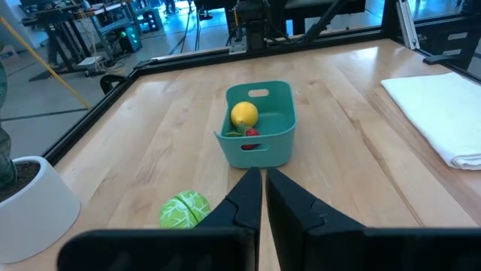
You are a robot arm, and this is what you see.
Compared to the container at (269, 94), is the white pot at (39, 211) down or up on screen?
down
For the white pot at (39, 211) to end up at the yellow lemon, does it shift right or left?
right
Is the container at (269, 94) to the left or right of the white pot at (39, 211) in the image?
right
